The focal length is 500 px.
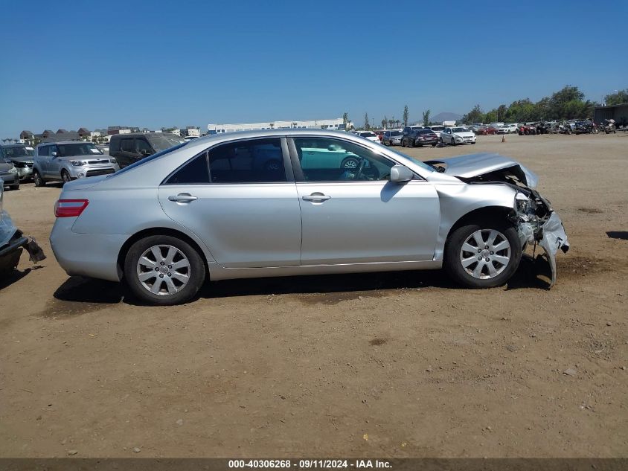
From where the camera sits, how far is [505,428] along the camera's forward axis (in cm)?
289

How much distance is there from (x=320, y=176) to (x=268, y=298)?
53.3 inches

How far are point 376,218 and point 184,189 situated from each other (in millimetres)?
1891

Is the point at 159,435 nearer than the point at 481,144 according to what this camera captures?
Yes

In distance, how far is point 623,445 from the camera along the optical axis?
2.71 m

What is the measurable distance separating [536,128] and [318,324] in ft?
215

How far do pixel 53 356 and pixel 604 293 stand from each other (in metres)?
5.02

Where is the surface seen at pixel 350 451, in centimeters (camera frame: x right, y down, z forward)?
(20, 120, 276)

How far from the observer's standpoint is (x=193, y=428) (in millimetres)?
3033

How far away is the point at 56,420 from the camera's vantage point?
3171mm

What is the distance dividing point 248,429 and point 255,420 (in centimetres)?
9

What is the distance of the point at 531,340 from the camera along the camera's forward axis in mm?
3925

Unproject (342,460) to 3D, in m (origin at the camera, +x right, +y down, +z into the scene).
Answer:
(0.16, 1.22, 2.70)

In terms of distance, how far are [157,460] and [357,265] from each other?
8.94 ft

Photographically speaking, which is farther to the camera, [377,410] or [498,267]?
[498,267]

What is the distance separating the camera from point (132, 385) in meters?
3.57

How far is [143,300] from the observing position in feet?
16.2

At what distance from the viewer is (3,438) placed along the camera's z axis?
301cm

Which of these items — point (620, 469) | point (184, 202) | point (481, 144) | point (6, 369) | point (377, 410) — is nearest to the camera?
point (620, 469)

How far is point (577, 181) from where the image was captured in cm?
1272

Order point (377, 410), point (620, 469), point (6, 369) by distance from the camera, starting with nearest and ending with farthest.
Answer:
1. point (620, 469)
2. point (377, 410)
3. point (6, 369)

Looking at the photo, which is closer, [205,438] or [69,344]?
[205,438]

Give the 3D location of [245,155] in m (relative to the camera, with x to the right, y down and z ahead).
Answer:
(-0.68, -0.80, 4.95)
